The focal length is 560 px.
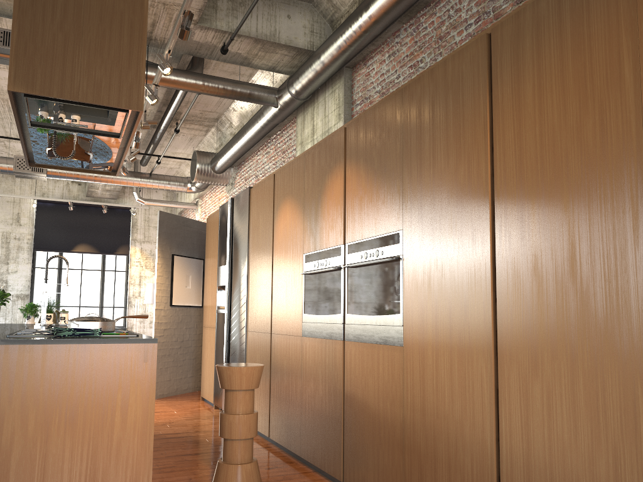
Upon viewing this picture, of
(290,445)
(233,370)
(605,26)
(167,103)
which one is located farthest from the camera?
(167,103)

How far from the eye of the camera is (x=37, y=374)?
8.89 ft

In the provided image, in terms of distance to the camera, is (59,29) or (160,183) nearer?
(59,29)

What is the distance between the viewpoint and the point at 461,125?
3.30 metres

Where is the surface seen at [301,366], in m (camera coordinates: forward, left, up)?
(5.30, 0.19, -1.02)

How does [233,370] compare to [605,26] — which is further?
[233,370]

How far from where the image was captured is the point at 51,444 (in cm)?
271

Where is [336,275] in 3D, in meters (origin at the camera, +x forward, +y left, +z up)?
(4.74, -0.13, -0.14)

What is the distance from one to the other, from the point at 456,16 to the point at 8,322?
14113mm

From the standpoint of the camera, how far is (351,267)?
4493 millimetres

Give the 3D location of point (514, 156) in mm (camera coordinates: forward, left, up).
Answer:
(2890, -1003, 532)

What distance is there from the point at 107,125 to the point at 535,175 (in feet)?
8.09

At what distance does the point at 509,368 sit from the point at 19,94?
9.63ft

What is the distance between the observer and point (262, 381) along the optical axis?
632cm

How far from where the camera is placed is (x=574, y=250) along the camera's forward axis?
2515 millimetres

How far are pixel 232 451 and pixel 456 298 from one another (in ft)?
7.84

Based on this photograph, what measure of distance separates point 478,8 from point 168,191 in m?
13.5

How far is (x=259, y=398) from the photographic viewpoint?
251 inches

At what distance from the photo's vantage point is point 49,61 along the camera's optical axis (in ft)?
9.55

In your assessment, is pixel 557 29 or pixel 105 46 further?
pixel 105 46

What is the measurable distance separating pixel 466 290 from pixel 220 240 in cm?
566

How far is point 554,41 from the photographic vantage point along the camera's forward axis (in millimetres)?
2686

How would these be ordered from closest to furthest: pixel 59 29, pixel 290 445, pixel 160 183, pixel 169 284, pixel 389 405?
pixel 59 29, pixel 389 405, pixel 290 445, pixel 169 284, pixel 160 183
